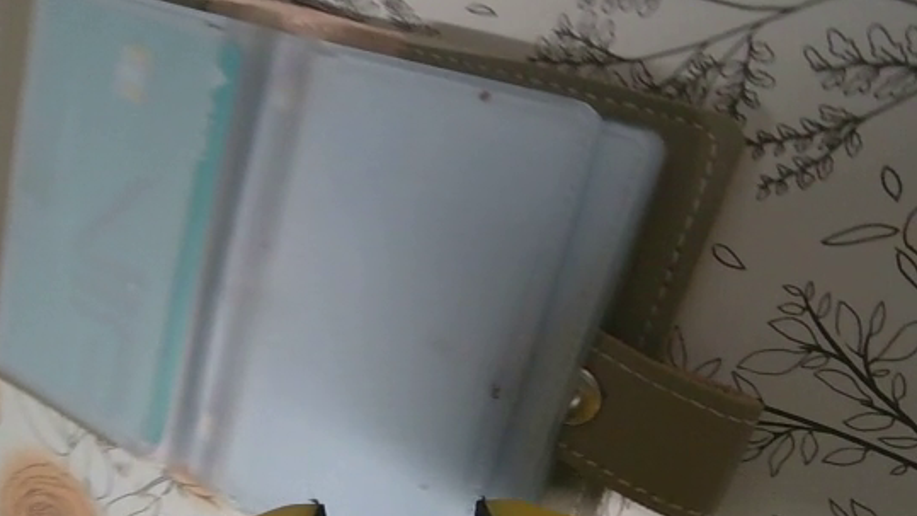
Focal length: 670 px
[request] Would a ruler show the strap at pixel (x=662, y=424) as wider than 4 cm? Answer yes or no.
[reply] no
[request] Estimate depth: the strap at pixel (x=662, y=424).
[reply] Roughly 9.9 cm.
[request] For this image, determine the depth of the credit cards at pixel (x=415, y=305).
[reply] Its depth is about 11.5 cm.
